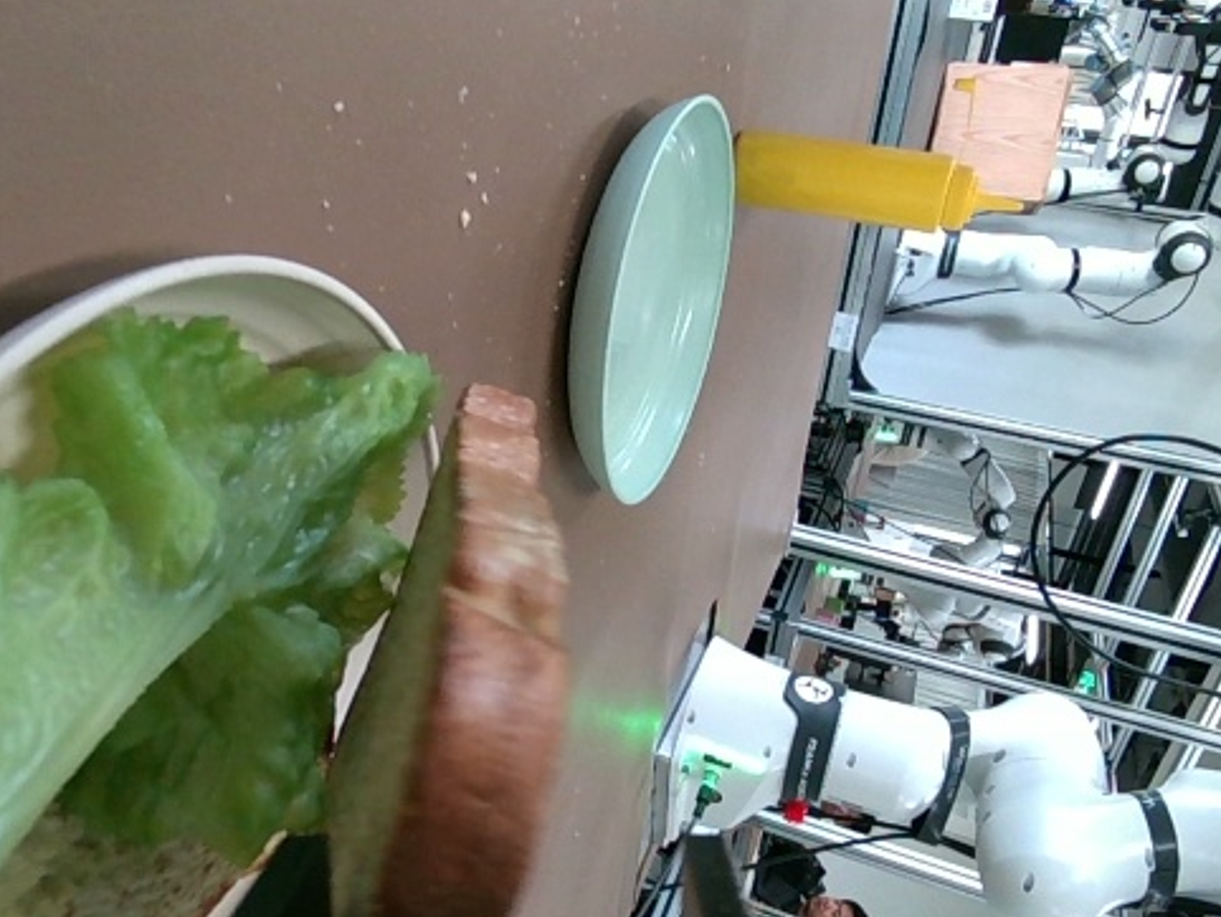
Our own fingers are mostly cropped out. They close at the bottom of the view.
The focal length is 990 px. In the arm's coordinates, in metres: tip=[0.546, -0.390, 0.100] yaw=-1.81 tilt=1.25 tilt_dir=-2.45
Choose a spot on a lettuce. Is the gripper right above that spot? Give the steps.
Lettuce: at (219, 485)
Spot straight below the gripper: (136, 739)
Offset right in the picture ≈ 0.037 m
Offset up in the picture ≈ 0.036 m
Picture right, in the arm's axes = (cos(yaw), sin(yaw)) = (cos(-1.81), sin(-1.81)) = (-0.237, -0.972)
Picture up, in the arm's axes = (-sin(yaw), cos(yaw)) = (0.972, -0.237)
Move = offset right × picture right + offset up × picture up = 0.037 × (-0.237, -0.972) + 0.036 × (0.972, -0.237) = (0.026, -0.044) m
Target = tip + move = (0.546, -0.390) + (0.026, -0.044) = (0.572, -0.434) m
Length of the move = √(0.026² + (-0.044)²) = 0.051 m
Lined up (within 0.02 m)? 0.051 ≥ 0.02, so no
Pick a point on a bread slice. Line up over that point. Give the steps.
Bread slice: at (454, 728)
Spot straight below the gripper: (136, 739)
Offset right in the picture ≈ -0.010 m, ignoring height (the point only appears right of the landing spot because of the viewpoint)
Offset up in the picture ≈ 0.054 m
Picture right, in the arm's axes = (cos(yaw), sin(yaw)) = (cos(-1.81), sin(-1.81)) = (-0.237, -0.972)
Picture up, in the arm's axes = (-sin(yaw), cos(yaw)) = (0.972, -0.237)
Move = offset right × picture right + offset up × picture up = -0.010 × (-0.237, -0.972) + 0.054 × (0.972, -0.237) = (0.055, -0.003) m
Target = tip + move = (0.546, -0.390) + (0.055, -0.003) = (0.601, -0.393) m
Length of the move = √(0.055² + (-0.003)²) = 0.055 m
Lined up already (within 0.02 m)? 0.055 ≥ 0.02, so no
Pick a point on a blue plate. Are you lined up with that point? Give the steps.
Blue plate: at (652, 272)
Spot straight below the gripper: (136, 739)
Offset right in the picture ≈ 0.370 m
Offset up in the picture ≈ -0.073 m, ignoring height (the point only appears above the landing spot because of the viewpoint)
Picture right, in the arm's axes = (cos(yaw), sin(yaw)) = (cos(-1.81), sin(-1.81)) = (-0.237, -0.972)
Picture up, in the arm's axes = (-sin(yaw), cos(yaw)) = (0.972, -0.237)
Move = offset right × picture right + offset up × picture up = 0.370 × (-0.237, -0.972) + (-0.073) × (0.972, -0.237) = (-0.159, -0.342) m
Target = tip + move = (0.546, -0.390) + (-0.159, -0.342) = (0.387, -0.732) m
Length of the move = √((-0.159)² + (-0.342)²) = 0.377 m
Lined up (within 0.02 m)? 0.377 ≥ 0.02, so no
